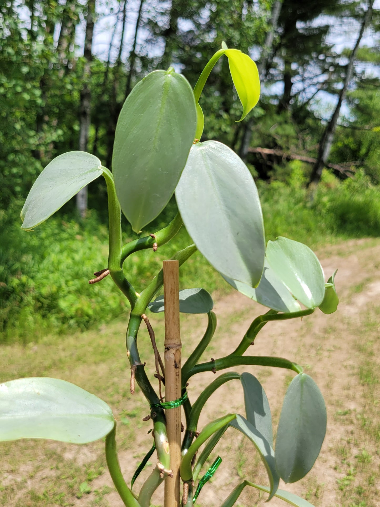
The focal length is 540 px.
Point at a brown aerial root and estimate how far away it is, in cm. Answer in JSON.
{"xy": [156, 355], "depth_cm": 47.4}
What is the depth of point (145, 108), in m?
0.35
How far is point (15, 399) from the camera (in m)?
0.40
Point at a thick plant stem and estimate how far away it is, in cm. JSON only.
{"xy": [147, 393], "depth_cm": 46.9}
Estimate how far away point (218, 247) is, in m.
0.33
